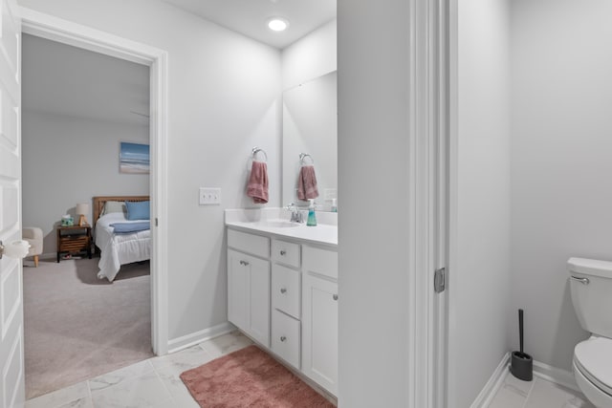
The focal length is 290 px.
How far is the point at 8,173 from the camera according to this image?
990 mm

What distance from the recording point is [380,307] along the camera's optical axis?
75cm

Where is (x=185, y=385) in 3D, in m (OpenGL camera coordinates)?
(-0.68, -1.03, -1.65)

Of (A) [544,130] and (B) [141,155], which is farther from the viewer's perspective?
(B) [141,155]

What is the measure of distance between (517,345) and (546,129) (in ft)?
4.14

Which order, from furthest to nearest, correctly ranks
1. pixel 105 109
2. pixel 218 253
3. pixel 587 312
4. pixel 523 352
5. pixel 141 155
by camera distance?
pixel 141 155
pixel 105 109
pixel 218 253
pixel 523 352
pixel 587 312

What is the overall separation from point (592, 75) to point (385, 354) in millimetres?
1756

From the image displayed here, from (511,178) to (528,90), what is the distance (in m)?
0.50

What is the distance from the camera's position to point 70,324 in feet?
7.93

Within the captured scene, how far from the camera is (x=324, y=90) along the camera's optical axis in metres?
2.27

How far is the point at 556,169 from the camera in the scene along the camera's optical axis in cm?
157

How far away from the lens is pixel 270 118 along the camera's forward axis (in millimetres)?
2582

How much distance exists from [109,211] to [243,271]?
4611 millimetres

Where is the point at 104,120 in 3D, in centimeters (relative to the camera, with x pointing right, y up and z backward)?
(-371, 154, -539)

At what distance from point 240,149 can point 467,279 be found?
1840 mm

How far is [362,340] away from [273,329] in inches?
44.7

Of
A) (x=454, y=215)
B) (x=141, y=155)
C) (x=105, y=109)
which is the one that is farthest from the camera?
(x=141, y=155)

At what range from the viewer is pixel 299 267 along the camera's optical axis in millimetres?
1608

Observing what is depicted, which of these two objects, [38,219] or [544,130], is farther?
[38,219]

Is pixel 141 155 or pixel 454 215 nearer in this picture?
pixel 454 215

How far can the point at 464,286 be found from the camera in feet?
3.92

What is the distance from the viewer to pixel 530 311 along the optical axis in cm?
169

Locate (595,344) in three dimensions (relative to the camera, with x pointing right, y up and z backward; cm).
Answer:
(124, -60, -125)
